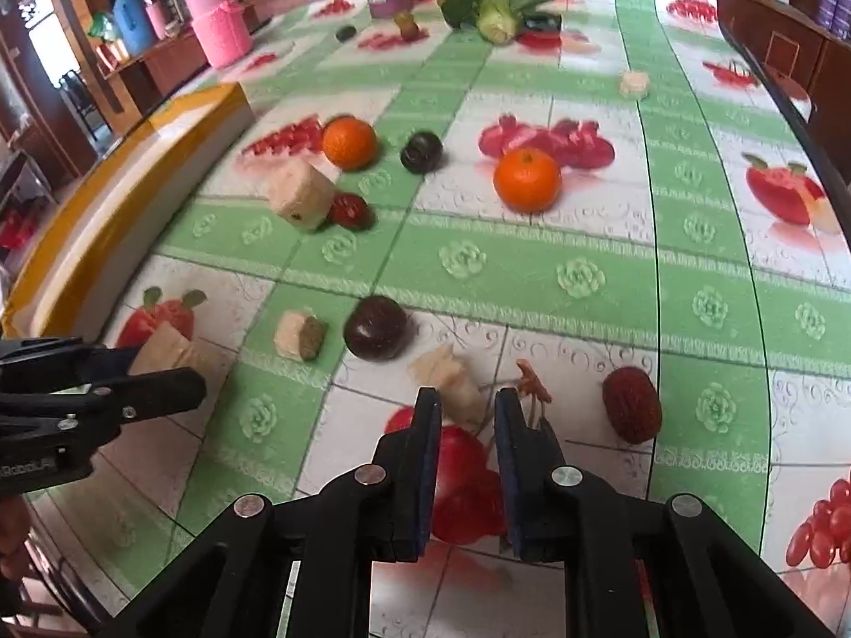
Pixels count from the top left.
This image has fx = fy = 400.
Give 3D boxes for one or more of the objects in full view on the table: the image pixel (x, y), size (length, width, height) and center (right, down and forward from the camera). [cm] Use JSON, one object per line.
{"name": "dark round fruit", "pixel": [377, 327], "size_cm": [2.5, 2.2, 2.0], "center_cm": [-1.9, 0.7, 16.4]}

